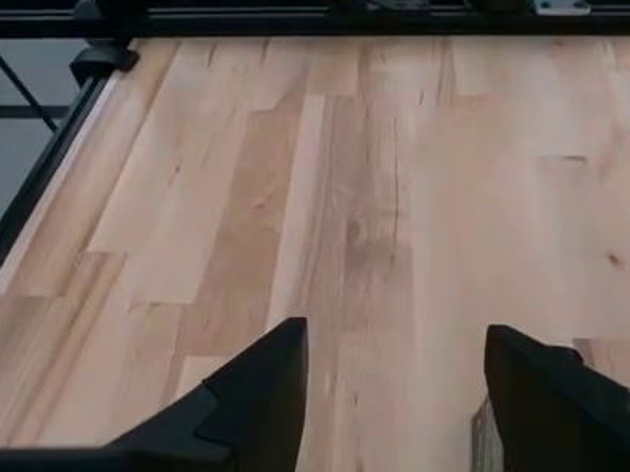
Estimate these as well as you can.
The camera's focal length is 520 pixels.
- Depth-wise, how much farther is the spot at (166,26) than the spot at (85,182)?
1. 122 millimetres 2. 215 millimetres
- 1.
- Is the camera more than 100 millimetres away from the spot at (589,359)?
1. Yes 2. No
- 1.
- Next: the spot at (112,35) or the spot at (147,145), which is closer to the camera?
1. the spot at (112,35) 2. the spot at (147,145)
- 2.
- How long would a straight line from the spot at (370,365) to the spot at (589,359) be?
1. 35 millimetres 2. 231 millimetres 3. 123 millimetres 4. 65 millimetres
- 3.
- Give the depth of the spot at (514,448) relative to the camera.
1. 136 millimetres 2. 87 millimetres 3. 35 millimetres 4. 56 millimetres
- 2.
